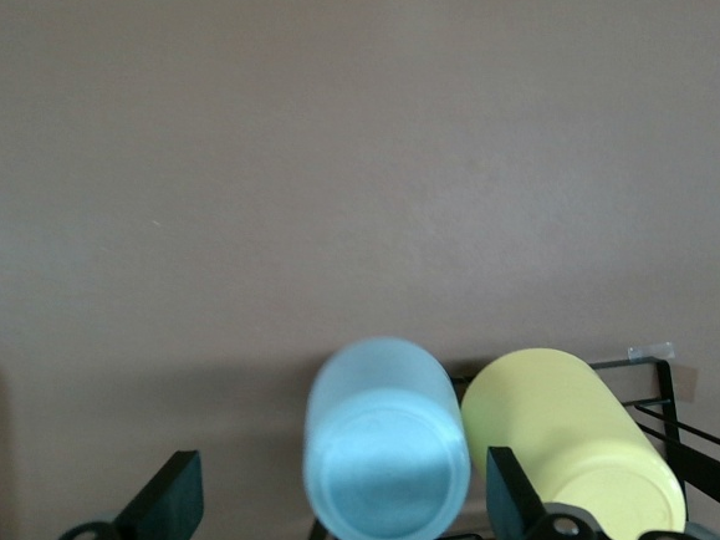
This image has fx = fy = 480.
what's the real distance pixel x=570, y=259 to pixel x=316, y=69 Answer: 0.214 m
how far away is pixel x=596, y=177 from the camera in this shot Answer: 0.317 m
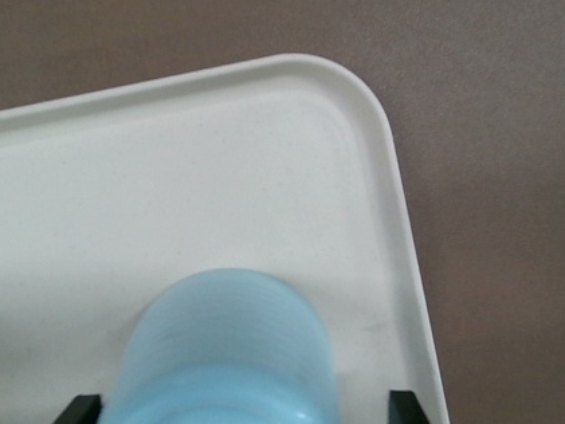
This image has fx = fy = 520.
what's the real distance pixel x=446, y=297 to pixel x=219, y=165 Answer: 0.098 m
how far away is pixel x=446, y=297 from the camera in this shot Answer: 0.196 m
